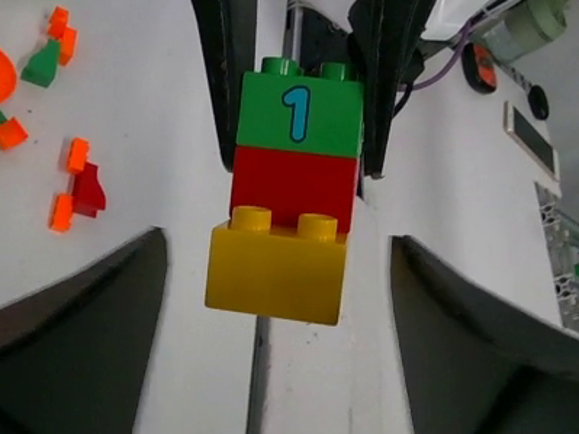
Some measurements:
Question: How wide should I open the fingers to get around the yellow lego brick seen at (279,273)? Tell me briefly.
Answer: The width of the yellow lego brick seen at (279,273) is 2.0 centimetres.

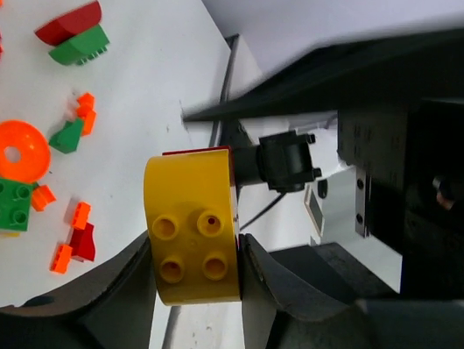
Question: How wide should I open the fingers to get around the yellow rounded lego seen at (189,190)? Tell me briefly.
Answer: The width of the yellow rounded lego seen at (189,190) is 3.2 centimetres.

